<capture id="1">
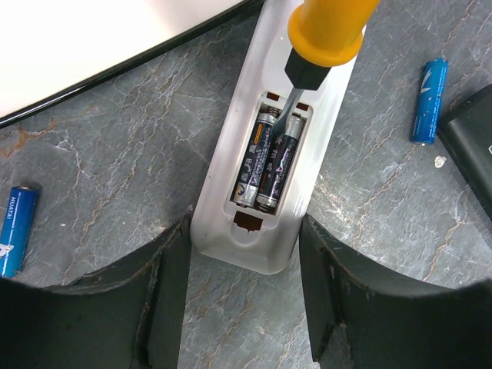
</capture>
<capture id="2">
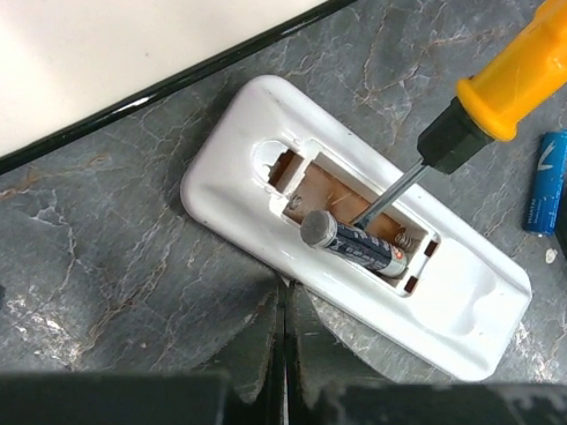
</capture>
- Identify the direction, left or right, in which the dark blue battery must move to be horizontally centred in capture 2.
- left
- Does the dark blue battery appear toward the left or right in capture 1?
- right
